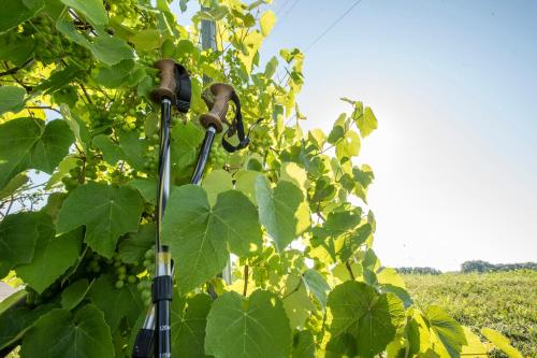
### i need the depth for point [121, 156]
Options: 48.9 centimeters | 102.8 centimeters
102.8 centimeters

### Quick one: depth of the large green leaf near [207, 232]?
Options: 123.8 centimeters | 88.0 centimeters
88.0 centimeters

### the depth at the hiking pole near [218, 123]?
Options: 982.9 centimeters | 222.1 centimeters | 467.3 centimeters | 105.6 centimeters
105.6 centimeters

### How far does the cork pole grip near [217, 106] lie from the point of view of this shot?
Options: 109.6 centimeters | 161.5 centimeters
109.6 centimeters

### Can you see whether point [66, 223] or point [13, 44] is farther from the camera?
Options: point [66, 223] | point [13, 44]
point [13, 44]

